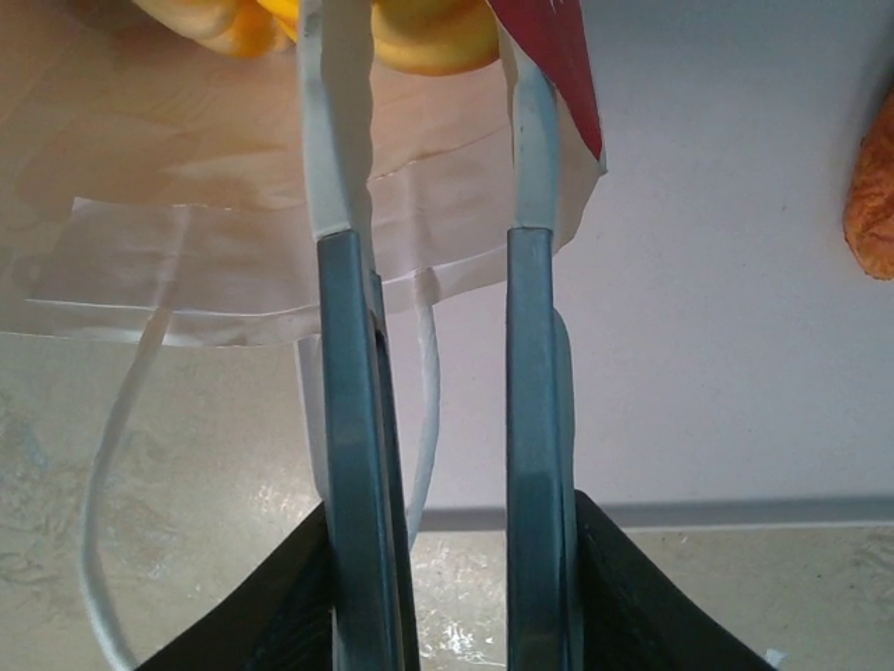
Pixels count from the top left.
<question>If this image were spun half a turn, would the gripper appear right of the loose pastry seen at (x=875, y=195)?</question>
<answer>Yes.</answer>
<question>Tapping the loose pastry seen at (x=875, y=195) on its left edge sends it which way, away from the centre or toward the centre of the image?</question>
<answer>Away from the centre.</answer>
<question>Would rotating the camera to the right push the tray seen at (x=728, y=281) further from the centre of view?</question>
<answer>No.</answer>
